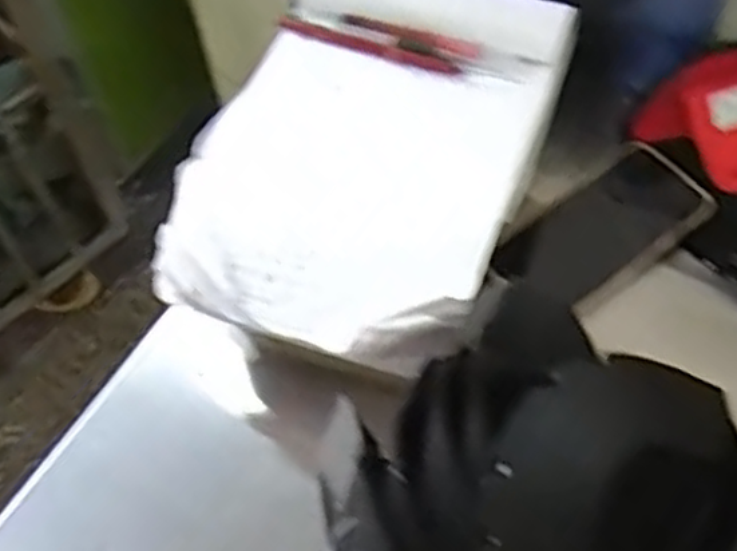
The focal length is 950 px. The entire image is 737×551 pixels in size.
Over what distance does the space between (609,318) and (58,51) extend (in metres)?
0.84

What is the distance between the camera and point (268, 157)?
0.60m

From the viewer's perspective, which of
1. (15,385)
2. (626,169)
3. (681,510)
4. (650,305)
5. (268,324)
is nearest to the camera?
(681,510)

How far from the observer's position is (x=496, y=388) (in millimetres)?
418

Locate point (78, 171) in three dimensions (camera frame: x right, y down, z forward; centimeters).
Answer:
(-39.3, -14.0, 128.2)

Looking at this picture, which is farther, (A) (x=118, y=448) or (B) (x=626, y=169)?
(B) (x=626, y=169)

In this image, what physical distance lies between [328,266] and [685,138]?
300 millimetres

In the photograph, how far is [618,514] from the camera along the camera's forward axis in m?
0.40

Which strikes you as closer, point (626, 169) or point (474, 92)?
point (474, 92)

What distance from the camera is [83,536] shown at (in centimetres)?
59.1

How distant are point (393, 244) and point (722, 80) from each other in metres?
0.30

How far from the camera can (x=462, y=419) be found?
0.43m

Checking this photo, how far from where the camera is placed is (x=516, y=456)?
38.1 centimetres

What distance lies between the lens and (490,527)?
0.38 m

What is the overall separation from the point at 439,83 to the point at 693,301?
13.10 inches

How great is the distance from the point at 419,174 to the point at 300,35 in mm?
150

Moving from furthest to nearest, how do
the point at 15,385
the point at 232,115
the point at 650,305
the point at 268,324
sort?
the point at 15,385, the point at 650,305, the point at 232,115, the point at 268,324

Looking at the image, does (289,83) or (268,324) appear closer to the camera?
(268,324)

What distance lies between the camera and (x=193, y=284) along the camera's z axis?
569 millimetres

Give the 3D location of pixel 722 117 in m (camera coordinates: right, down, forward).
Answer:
(0.251, -0.112, 0.666)

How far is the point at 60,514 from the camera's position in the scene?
0.60 meters

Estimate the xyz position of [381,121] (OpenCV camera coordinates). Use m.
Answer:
(0.009, -0.101, 0.615)

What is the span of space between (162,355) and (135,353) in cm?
2.0
